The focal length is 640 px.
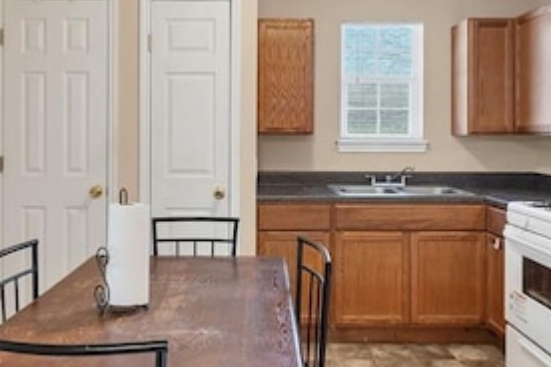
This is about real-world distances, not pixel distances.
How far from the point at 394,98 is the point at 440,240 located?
47.2 inches

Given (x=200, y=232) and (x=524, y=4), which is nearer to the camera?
(x=200, y=232)

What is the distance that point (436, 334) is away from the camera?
4070mm

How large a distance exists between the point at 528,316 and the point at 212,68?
2.14 meters

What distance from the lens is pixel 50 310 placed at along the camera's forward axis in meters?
1.87

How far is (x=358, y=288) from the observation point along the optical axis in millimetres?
3945

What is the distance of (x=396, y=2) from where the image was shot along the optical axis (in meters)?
4.55

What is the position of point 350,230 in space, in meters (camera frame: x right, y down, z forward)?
(0.45, 0.27, 3.92)

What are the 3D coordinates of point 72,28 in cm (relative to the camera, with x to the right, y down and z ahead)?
(-121, -92, 369)

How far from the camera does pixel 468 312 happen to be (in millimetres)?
3960

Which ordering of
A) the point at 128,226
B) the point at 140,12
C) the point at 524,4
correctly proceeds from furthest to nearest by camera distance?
the point at 524,4, the point at 140,12, the point at 128,226

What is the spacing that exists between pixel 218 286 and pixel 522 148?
3.16 meters

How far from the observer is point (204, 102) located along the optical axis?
147 inches

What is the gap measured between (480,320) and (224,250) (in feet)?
5.21

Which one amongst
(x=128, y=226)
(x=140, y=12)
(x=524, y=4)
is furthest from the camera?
(x=524, y=4)

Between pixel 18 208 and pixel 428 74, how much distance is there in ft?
9.55

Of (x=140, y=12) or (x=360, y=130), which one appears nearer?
(x=140, y=12)

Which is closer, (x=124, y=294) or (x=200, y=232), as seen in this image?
(x=124, y=294)

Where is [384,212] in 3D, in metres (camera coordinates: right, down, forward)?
(0.65, 0.16, 3.90)

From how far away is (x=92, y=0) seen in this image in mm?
3678

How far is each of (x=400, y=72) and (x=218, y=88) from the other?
5.08 ft

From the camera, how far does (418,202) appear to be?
3.90 metres

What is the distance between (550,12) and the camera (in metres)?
3.69
